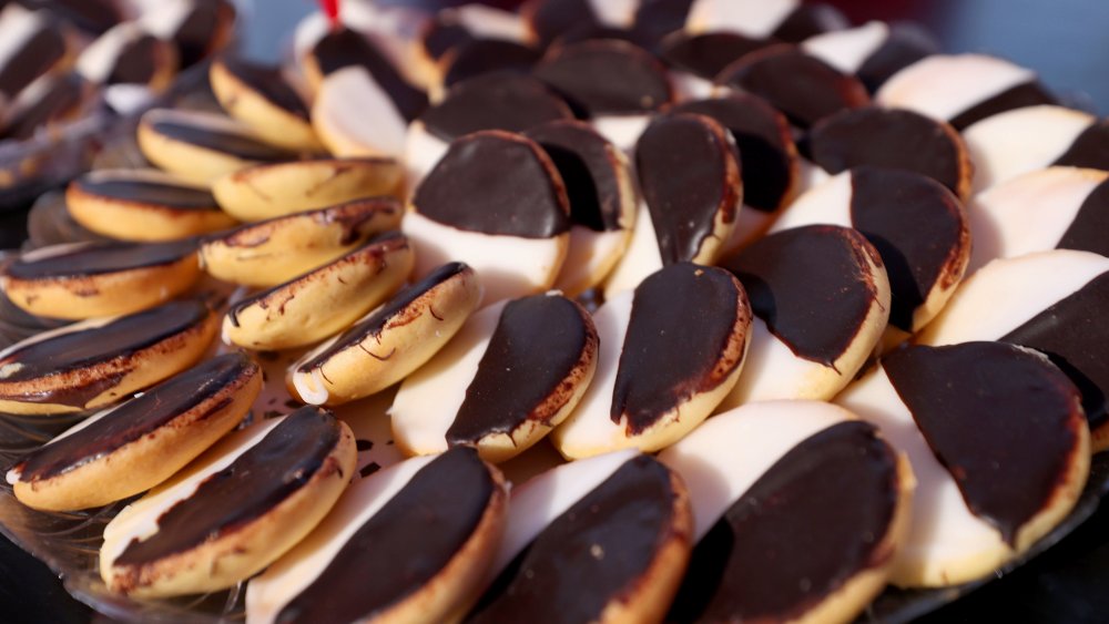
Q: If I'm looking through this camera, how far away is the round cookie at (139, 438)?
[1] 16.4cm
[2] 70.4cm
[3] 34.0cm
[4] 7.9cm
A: [3]
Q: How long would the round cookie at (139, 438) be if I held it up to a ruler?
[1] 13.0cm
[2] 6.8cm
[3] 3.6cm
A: [2]
